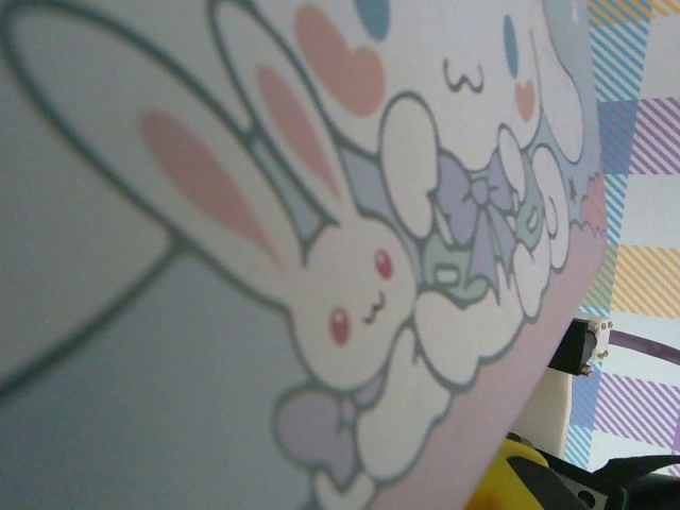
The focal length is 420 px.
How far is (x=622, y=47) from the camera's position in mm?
493

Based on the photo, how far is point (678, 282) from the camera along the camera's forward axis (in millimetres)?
504

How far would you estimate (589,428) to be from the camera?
581mm

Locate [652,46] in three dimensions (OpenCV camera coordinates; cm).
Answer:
(37.0, -24.4, 48.0)

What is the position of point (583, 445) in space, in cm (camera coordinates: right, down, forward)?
(35.6, 27.0, 58.7)

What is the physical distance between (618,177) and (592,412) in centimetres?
32.1

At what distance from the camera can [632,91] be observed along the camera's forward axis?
19.49 inches

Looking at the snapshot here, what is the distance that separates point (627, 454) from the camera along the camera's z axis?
56.2cm

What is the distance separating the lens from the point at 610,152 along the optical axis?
51.7 centimetres

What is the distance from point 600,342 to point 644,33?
489 mm

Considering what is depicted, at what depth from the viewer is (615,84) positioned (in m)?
0.502

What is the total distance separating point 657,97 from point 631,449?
0.455 m

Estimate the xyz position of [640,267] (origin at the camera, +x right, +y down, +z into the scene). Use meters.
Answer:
(0.386, 0.014, 0.520)

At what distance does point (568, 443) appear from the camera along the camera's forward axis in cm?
59.6

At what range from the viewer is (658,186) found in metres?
0.498
